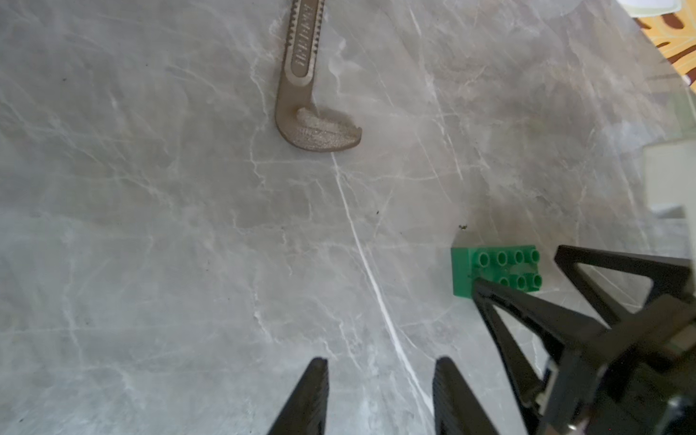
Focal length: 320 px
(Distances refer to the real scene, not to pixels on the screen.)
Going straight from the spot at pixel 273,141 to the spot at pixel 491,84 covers 185 mm.
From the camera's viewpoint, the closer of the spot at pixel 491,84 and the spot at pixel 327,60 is the spot at pixel 327,60.
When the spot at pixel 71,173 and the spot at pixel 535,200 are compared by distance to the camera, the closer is the spot at pixel 71,173.
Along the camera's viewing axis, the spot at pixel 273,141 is 189 mm out.
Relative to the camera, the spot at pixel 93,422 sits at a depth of 156 mm.
